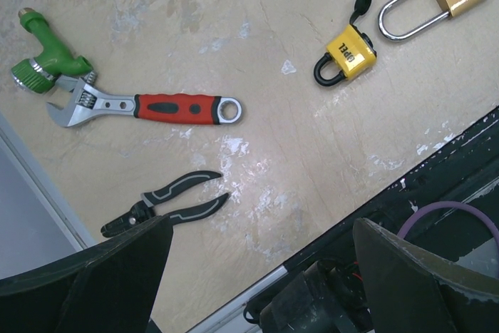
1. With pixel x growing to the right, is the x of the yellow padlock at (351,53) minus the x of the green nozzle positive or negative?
Positive
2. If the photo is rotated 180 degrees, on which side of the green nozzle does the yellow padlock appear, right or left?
Left
